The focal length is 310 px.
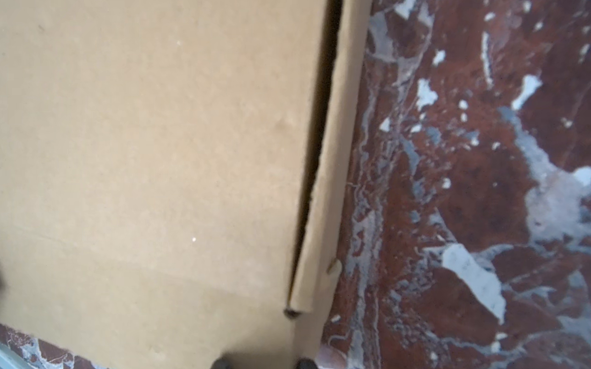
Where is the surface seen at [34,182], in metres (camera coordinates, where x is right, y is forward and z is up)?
(-0.096, 0.103, 0.001)

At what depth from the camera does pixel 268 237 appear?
0.274 feet

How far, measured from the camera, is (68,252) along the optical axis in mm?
102

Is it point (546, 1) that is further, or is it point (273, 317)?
point (546, 1)

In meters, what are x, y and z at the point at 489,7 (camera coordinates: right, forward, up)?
(0.061, 0.109, 0.053)

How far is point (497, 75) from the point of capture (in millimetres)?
110

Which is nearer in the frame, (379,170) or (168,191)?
(168,191)

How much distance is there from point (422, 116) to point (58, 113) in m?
0.126

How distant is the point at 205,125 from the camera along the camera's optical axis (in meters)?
0.086

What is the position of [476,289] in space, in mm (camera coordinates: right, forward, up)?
(61, 114, -34)

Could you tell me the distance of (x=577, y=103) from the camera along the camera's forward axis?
10.5 centimetres

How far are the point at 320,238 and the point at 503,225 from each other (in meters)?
0.067

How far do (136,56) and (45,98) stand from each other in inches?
1.62

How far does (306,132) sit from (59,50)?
8.8 centimetres

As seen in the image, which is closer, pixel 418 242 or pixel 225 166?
pixel 225 166

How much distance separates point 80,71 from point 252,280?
0.276 ft

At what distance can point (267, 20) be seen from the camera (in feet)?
0.263

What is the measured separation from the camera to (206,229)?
8.8 cm

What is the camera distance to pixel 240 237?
0.280 feet

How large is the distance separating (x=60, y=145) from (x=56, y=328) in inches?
2.63

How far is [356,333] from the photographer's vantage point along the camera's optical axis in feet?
0.408
